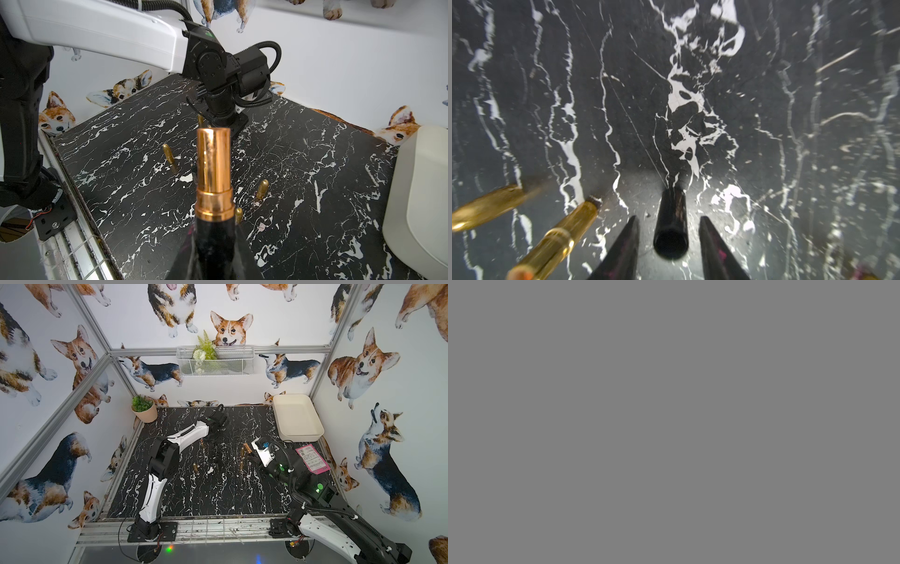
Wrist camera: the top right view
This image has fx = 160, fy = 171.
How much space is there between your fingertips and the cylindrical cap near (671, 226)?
About 0.8 cm
